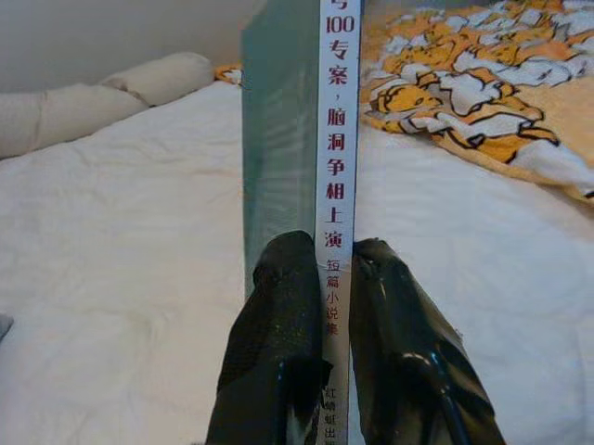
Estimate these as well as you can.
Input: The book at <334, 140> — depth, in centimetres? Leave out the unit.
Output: 8.0
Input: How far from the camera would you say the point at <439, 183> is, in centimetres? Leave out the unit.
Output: 50.5
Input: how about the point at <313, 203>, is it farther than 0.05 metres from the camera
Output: yes
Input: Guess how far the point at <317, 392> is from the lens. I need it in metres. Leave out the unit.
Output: 0.066
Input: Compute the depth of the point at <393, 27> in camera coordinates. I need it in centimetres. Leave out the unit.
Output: 131.0
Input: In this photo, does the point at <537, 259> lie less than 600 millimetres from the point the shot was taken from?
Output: yes
